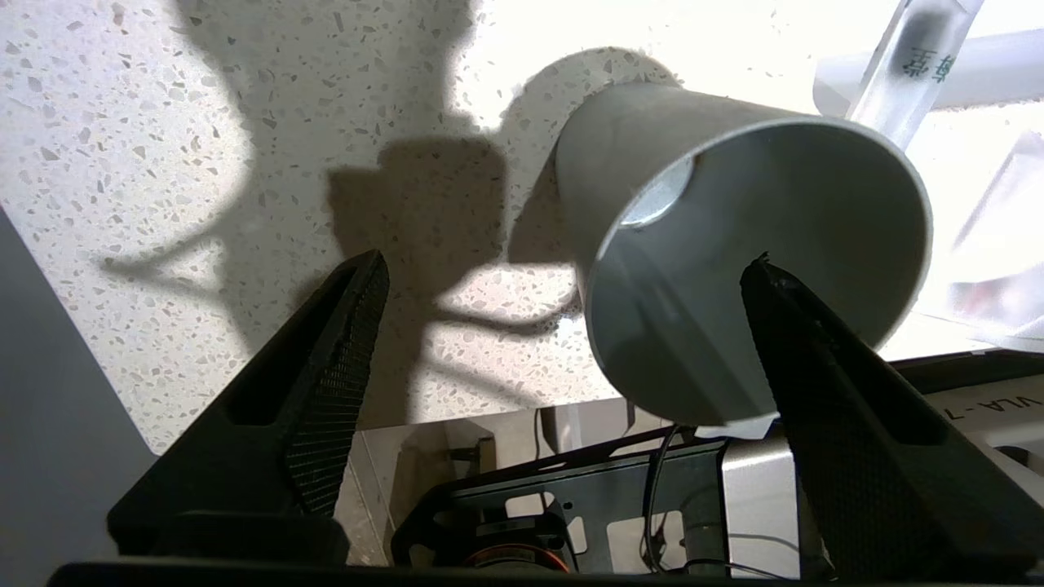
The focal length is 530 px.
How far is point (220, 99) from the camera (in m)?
0.191
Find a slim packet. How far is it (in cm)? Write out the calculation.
Pixel: (917, 62)
Edges: (878, 44), (945, 77)
Apparent span = sqrt((945 - 878)^2 + (77 - 44)^2) = 75 px
True span ≈ 2.6 cm
Depth = focal length * true span / apparent span = 530 * 2.6 / 75 = 18.4 cm
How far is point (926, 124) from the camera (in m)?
0.219
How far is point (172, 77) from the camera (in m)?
0.186
